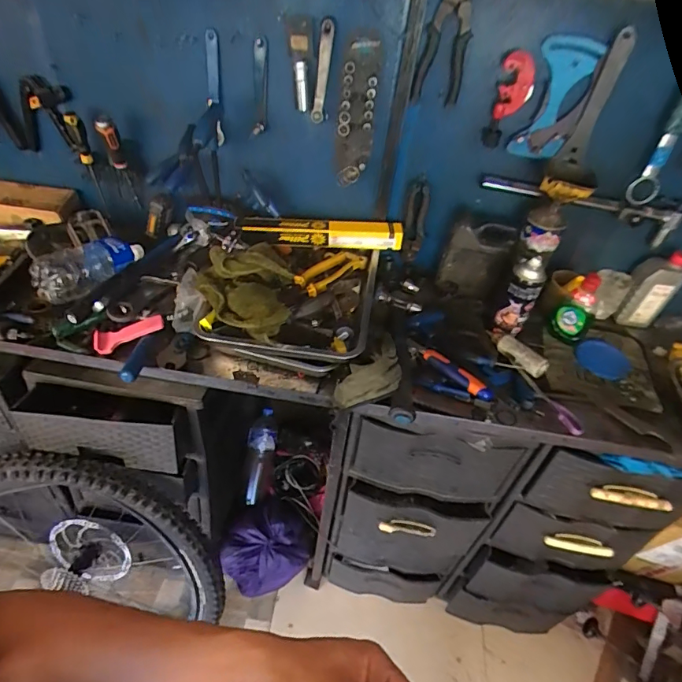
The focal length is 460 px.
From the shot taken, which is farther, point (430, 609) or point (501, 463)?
point (430, 609)

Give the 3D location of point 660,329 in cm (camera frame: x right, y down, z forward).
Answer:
(70.5, -2.5, 101.6)

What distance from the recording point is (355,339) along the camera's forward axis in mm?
757

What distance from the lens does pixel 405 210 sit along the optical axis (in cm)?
96.3

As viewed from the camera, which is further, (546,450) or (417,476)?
(417,476)

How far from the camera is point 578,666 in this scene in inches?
49.84

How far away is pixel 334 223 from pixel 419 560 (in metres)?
0.851

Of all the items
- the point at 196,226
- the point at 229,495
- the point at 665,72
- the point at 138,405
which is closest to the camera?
the point at 665,72

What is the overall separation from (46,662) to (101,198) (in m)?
0.926

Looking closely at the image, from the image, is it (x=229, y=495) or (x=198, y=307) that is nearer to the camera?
(x=198, y=307)

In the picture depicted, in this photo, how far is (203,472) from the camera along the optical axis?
3.381 ft

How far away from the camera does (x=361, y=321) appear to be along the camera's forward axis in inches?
32.93

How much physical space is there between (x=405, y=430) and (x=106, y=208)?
81.3cm

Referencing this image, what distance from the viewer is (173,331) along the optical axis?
80.5cm

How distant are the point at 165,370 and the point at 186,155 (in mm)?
378

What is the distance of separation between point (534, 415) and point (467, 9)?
2.198 feet

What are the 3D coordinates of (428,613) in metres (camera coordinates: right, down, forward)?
(0.251, 0.788, 1.330)

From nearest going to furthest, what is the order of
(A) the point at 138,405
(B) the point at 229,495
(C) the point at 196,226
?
(A) the point at 138,405 → (C) the point at 196,226 → (B) the point at 229,495

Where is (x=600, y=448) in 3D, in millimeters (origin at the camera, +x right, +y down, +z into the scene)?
(437, 181, 775)

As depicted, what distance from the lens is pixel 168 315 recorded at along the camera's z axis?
2.710 feet

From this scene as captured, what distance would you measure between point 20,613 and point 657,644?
1.393 m

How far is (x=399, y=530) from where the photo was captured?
0.968 metres

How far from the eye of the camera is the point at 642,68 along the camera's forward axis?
2.407ft
